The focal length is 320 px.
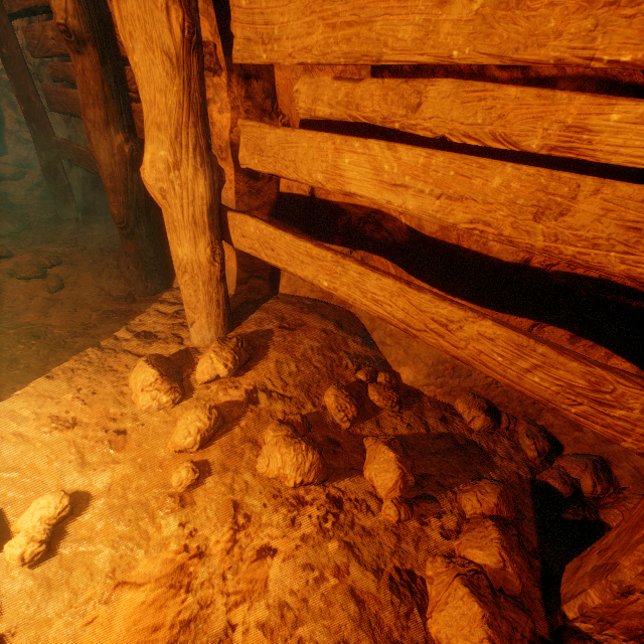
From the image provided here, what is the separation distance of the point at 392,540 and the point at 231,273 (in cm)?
254

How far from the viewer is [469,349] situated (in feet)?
4.44

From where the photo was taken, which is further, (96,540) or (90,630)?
(96,540)

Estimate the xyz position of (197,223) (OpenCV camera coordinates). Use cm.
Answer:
(-79, -62, 204)

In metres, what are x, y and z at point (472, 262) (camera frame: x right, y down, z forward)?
(0.84, -0.34, 1.81)

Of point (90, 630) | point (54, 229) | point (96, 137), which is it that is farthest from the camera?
point (54, 229)

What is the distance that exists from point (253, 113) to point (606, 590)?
10.3 feet

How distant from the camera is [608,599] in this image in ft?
3.40

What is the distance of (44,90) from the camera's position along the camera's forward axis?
142 inches

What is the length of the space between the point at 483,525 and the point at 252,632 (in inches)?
41.0

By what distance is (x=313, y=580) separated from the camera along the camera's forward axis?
133 centimetres

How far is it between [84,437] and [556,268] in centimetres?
273

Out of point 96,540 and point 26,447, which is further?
point 26,447

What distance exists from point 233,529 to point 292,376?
1012mm

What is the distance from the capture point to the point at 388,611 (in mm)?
1233

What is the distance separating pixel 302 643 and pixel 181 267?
6.79 feet

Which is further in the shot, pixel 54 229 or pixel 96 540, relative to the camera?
pixel 54 229

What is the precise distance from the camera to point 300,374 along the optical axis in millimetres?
2340

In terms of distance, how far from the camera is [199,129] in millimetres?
1812

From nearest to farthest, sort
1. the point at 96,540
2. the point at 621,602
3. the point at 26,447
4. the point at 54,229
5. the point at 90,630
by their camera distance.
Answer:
the point at 621,602, the point at 90,630, the point at 96,540, the point at 26,447, the point at 54,229

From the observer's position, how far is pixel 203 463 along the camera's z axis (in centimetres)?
180

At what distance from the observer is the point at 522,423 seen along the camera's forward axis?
2.11m

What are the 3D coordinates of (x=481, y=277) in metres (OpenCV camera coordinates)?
(0.90, -0.25, 1.82)
